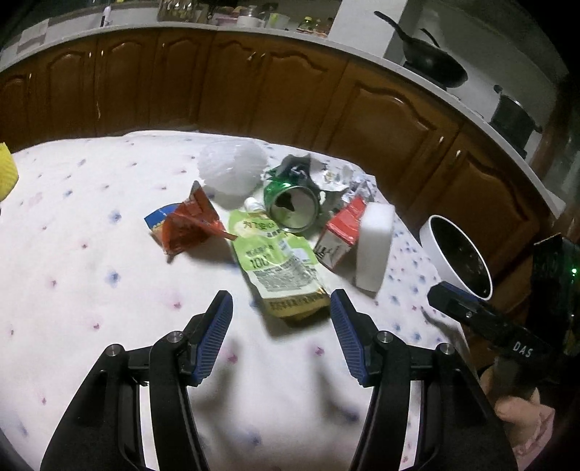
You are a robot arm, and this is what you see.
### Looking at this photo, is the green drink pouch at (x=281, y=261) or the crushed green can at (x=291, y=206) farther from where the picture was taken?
The crushed green can

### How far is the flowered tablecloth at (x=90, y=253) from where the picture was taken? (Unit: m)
0.154 meters

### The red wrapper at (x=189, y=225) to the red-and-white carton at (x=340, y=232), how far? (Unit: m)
0.140 meters

